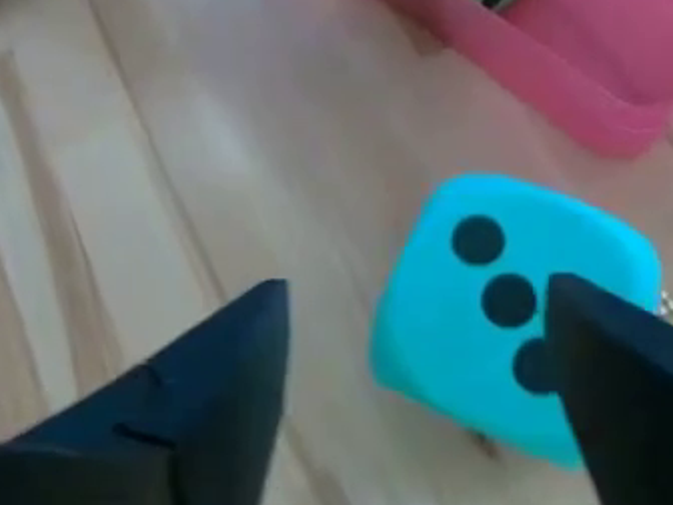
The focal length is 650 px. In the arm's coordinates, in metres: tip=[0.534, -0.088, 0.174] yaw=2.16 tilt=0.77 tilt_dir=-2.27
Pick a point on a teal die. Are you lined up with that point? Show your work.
Teal die: pixel (519, 315)
Spot straight below the gripper: (488, 377)
Error right in the image ≈ 0.010 m
Error up in the image ≈ 0.019 m
Image right, in the arm's axes = (cos(yaw), sin(yaw)) = (cos(2.16), sin(2.16)) = (-0.556, 0.831)
Image up, in the arm's axes = (-sin(yaw), cos(yaw)) = (-0.831, -0.556)
Move = error right × image right + error up × image up = 0.010 × (-0.556, 0.831) + 0.019 × (-0.831, -0.556) = (-0.021, -0.002) m
Target = tip + move = (0.534, -0.088) + (-0.021, -0.002) = (0.513, -0.090) m
Length of the move = √((-0.021)² + (-0.002)²) = 0.021 m
Lined up (within 0.02 m)? 0.021 ≥ 0.02, so no
